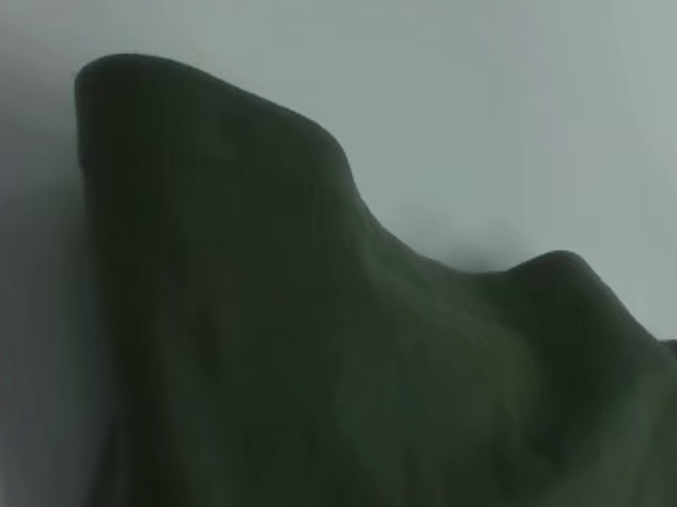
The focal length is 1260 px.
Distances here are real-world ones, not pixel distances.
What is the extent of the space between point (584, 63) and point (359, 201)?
0.22 meters

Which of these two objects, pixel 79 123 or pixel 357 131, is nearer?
pixel 79 123

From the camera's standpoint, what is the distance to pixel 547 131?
42.8 centimetres

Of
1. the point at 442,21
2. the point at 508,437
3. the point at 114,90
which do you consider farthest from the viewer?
the point at 442,21

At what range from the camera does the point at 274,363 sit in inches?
9.43

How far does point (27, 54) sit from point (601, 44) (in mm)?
276

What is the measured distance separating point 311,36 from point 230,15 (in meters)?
0.03

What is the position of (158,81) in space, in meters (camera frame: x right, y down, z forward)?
(-0.035, -0.033, 0.241)

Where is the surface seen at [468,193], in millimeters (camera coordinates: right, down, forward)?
(39, -18, 378)

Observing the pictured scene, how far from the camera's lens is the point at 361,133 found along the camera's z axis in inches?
13.65

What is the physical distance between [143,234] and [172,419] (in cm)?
3.5

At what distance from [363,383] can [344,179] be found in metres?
0.04

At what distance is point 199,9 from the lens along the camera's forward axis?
31.3cm

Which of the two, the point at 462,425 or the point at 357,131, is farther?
the point at 357,131

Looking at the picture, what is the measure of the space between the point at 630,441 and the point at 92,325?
0.14m

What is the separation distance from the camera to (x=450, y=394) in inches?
10.76

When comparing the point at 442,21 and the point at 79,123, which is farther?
the point at 442,21

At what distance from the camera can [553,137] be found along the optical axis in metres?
0.43

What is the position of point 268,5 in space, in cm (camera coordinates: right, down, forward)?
(-1.9, -6.6, 33.5)

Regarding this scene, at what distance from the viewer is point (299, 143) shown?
25.9cm

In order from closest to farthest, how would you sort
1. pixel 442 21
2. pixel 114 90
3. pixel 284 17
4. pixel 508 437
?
pixel 114 90 < pixel 508 437 < pixel 284 17 < pixel 442 21

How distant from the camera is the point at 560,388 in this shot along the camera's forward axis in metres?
0.31

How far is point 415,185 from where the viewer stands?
358mm
